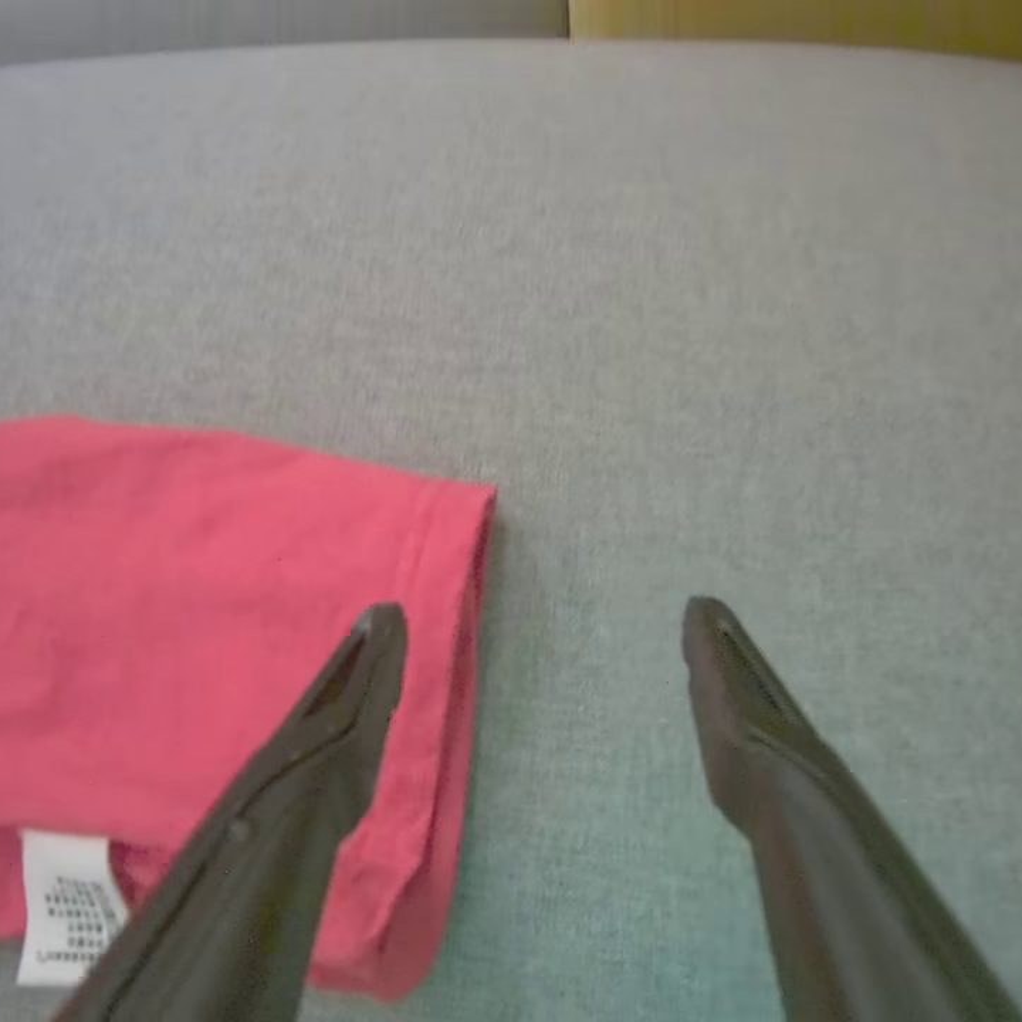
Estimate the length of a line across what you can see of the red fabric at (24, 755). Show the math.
Physical size: about 12.4 cm
Opposite edges: (1, 937), (68, 421)
Size in the image = sqrt((68 - 1)^2 + (937 - 421)^2) = 520 px
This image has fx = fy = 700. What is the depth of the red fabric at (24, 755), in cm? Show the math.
Distance from the camera = focal length * physical size / size in the image = 700 * 12.4 / 520 = 16.7 cm
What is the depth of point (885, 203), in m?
0.243
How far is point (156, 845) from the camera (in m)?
0.144
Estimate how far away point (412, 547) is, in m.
0.167
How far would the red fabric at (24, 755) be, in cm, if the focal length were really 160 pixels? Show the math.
Distance from the camera = focal length * physical size / size in the image = 160 * 12.4 / 520 = 3.8 cm
